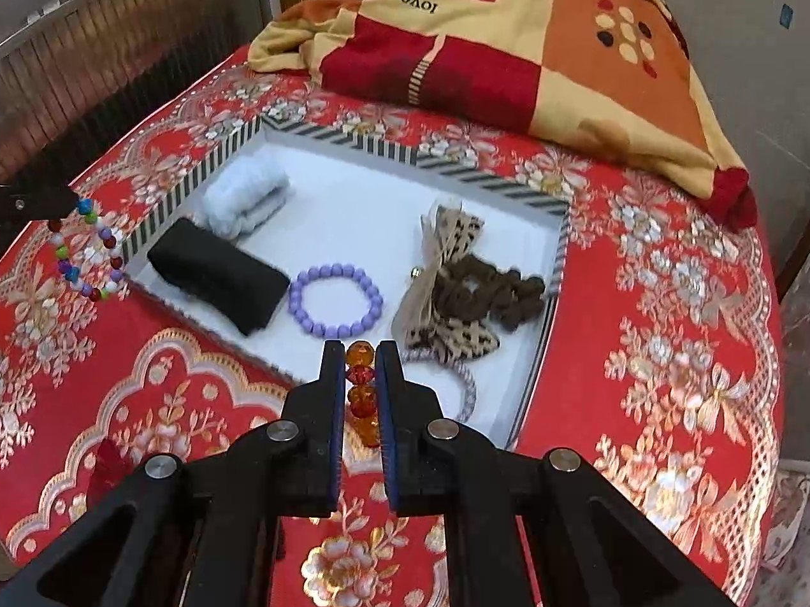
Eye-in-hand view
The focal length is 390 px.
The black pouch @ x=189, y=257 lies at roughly 11.0 inches from the camera.
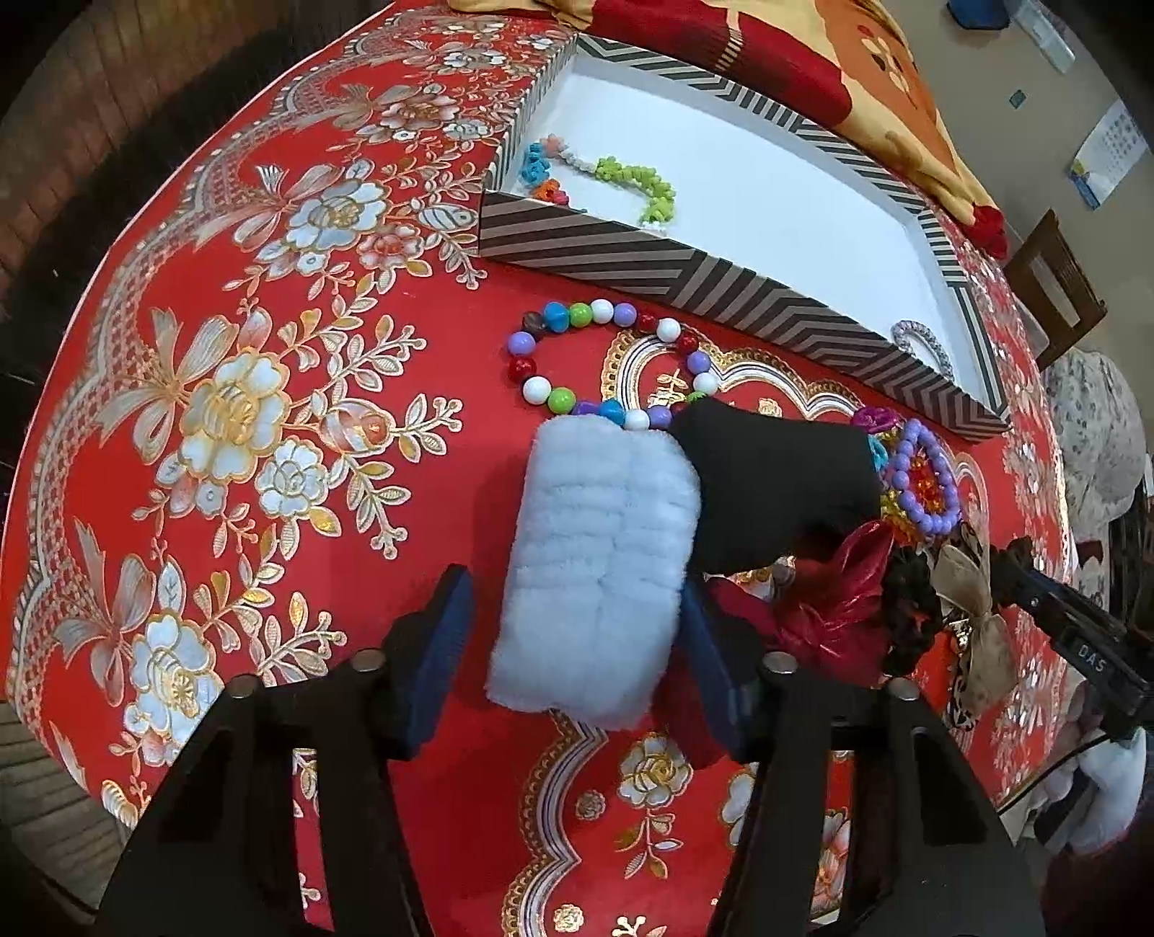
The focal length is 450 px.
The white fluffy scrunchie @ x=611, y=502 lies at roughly 4.3 inches from the camera.
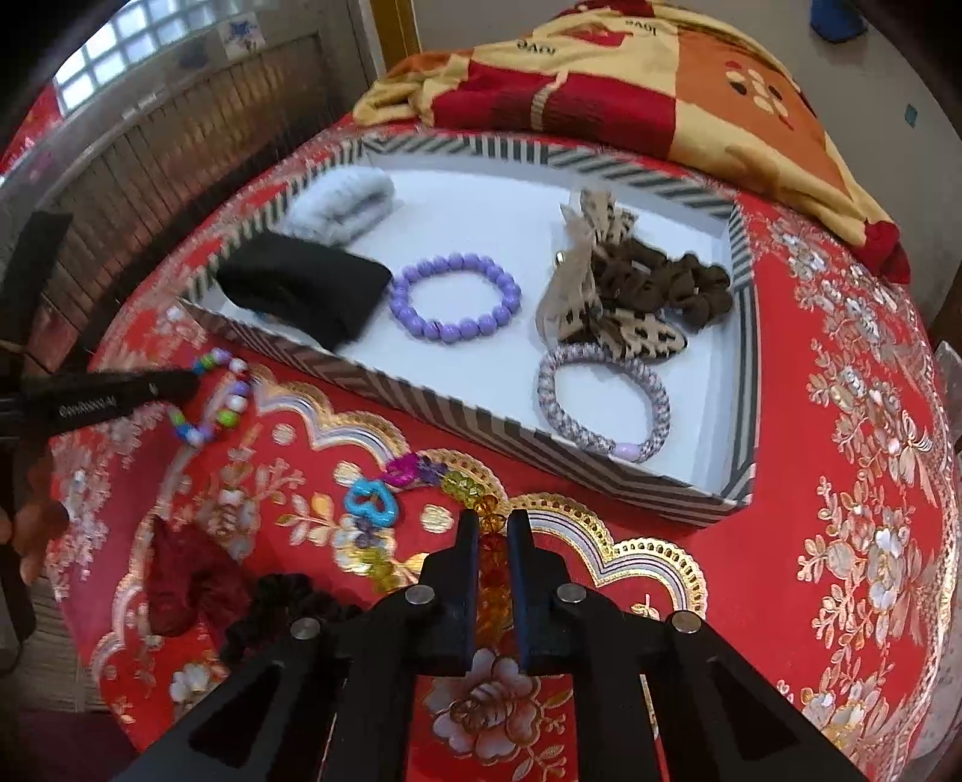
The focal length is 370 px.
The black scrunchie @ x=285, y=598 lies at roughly 4.5 inches from the camera.
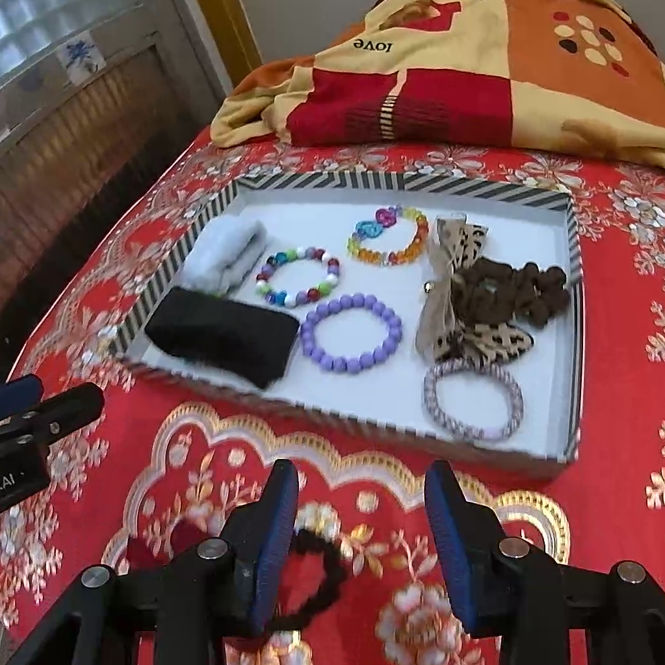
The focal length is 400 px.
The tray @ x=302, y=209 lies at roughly 14.7 inches from the camera.
